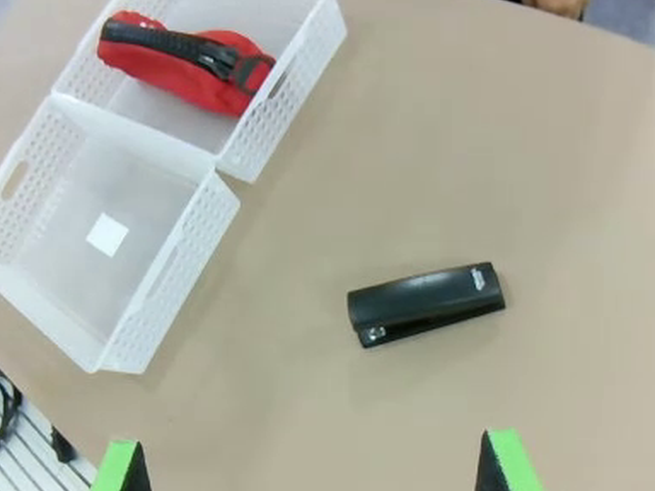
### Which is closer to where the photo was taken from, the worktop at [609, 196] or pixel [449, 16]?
worktop at [609, 196]

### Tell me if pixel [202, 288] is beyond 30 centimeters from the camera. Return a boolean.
True

